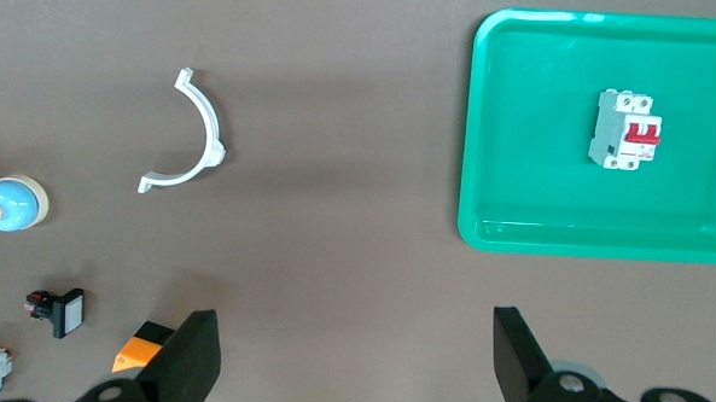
**Question:** How much should the hand move up or down, in its own frame, to line up with the white rectangular circuit breaker near <627, 138>? No need to be exact.
**Answer:** 0.04 m up

**Question:** Along the gripper's axis, how far is the green plastic tray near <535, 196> ahead of the jaws? No need to be exact.
**Answer:** approximately 0.37 m

**Question:** left or right of the gripper, the green plastic tray?
**Answer:** right

**Question:** In the photo, does the white rectangular circuit breaker near <627, 138> appear to the left of the hand?
**Answer:** no

